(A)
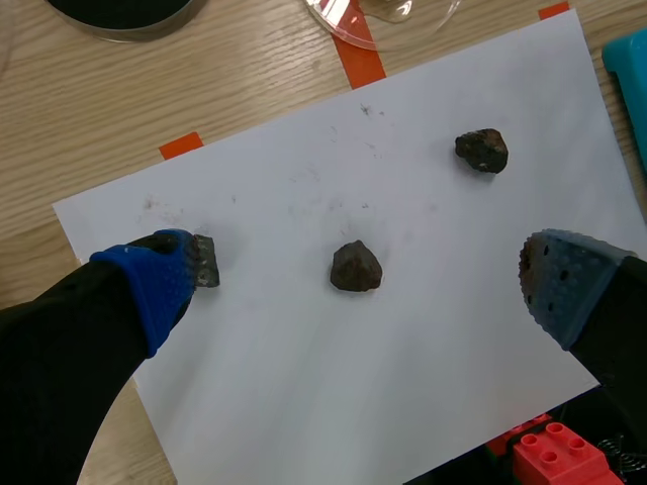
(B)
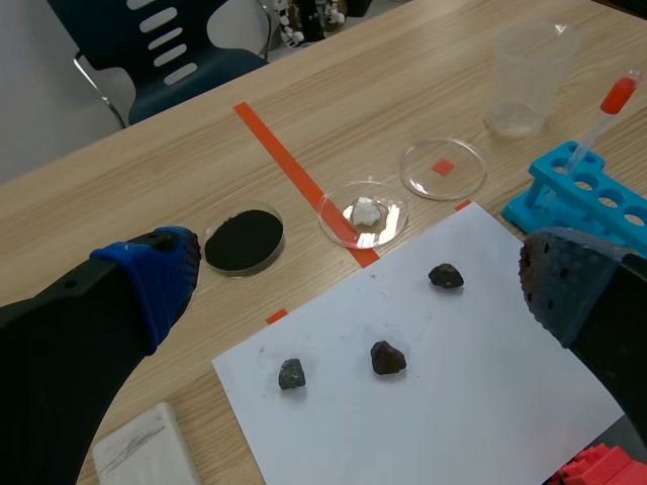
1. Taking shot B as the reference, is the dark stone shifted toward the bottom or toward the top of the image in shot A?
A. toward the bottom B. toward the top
B.
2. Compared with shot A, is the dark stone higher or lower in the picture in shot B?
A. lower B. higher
A.
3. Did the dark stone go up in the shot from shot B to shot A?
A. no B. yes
B.
